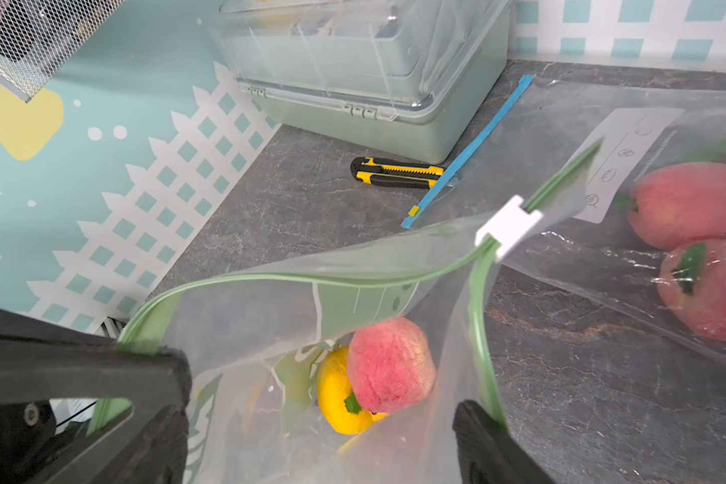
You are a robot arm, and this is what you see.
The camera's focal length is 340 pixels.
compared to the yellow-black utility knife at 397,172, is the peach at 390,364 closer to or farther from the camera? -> closer
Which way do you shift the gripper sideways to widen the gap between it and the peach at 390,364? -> left
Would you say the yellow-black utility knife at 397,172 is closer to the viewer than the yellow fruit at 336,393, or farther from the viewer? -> farther
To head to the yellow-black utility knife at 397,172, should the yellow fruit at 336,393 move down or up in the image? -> up
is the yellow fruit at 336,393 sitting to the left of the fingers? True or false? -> false
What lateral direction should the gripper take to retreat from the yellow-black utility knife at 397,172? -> left
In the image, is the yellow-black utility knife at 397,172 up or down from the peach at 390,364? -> up
